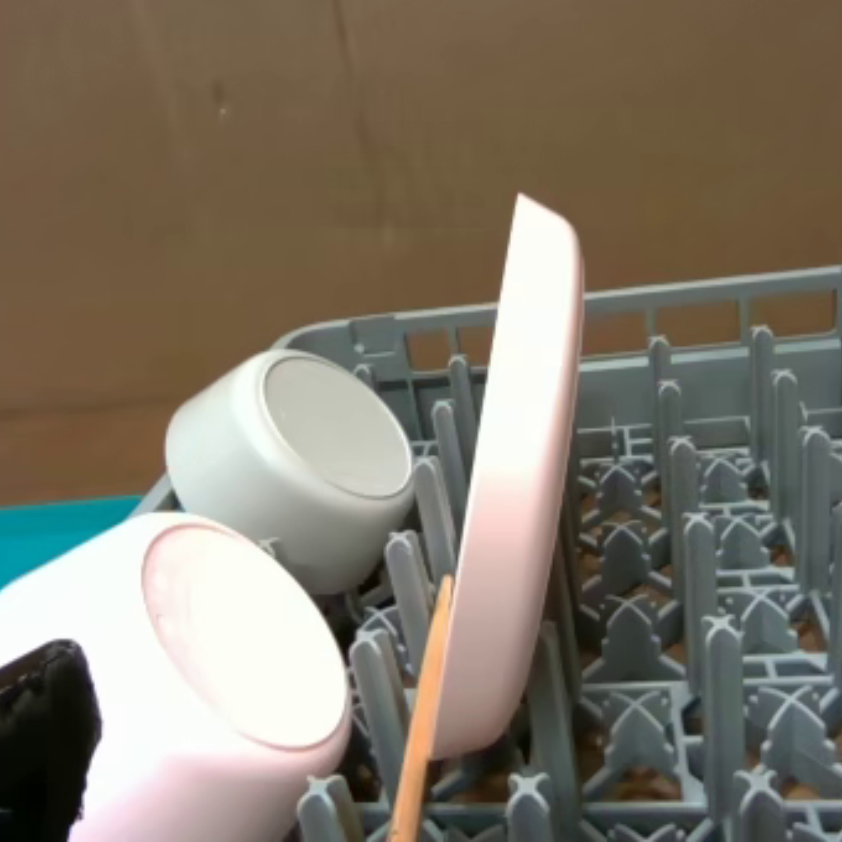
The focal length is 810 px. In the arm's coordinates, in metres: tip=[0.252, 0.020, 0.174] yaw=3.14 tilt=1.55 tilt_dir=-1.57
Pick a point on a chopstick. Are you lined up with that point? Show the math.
Chopstick: pixel (419, 771)
Spot straight below the gripper: below the image
Gap right in the image ≈ -0.030 m
Gap up in the image ≈ 0.075 m
Image right, in the arm's axes = (cos(yaw), sin(yaw)) = (cos(3.14), sin(3.14)) = (-1.000, 0.002)
Image up, in the arm's axes = (-sin(yaw), cos(yaw)) = (-0.002, -1.000)
Move = gap right × image right + gap up × image up = -0.030 × (-1.000, 0.002) + 0.075 × (-0.002, -1.000) = (0.030, -0.075) m
New position = tip + move = (0.252, 0.020) + (0.030, -0.075) = (0.282, -0.055) m
Distance to move = √(0.030² + (-0.075)²) = 0.081 m
Lined up (within 0.02 m)? 0.081 ≥ 0.02, so no
